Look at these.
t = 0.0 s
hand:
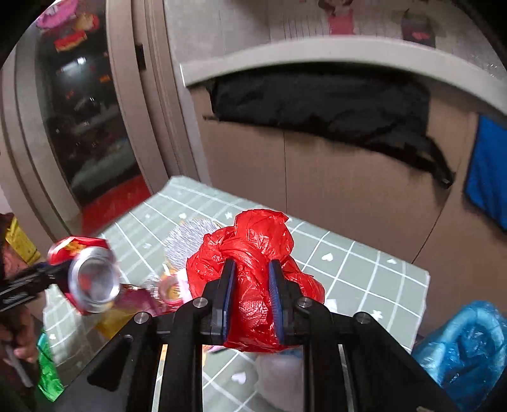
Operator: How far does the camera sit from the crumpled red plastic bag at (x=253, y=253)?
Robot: 125 mm
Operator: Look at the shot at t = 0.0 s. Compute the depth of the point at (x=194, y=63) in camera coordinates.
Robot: 643 mm
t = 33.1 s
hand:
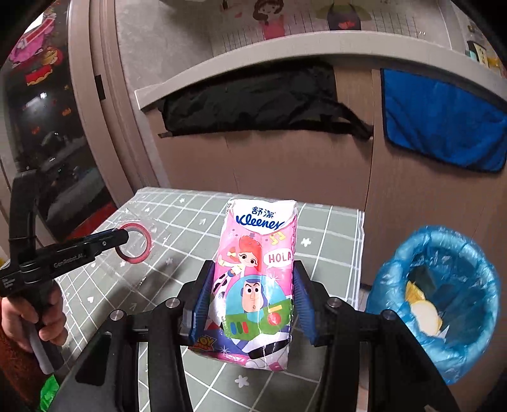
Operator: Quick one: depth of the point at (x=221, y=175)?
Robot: 712 mm
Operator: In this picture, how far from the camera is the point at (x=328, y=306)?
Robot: 72 mm
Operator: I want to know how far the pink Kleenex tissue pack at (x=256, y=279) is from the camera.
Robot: 100 mm
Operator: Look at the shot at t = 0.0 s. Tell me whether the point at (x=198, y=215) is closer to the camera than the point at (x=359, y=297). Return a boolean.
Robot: false
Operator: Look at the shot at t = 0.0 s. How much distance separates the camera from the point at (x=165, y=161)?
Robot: 832 mm
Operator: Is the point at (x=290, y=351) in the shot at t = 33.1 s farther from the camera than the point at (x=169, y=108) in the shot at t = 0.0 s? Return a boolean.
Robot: false
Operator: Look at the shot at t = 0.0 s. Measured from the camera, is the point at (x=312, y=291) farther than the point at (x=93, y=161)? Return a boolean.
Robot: false
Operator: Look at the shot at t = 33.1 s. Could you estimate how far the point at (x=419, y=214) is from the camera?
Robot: 351 mm
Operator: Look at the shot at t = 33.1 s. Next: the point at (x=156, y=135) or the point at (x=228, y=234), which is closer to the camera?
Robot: the point at (x=228, y=234)
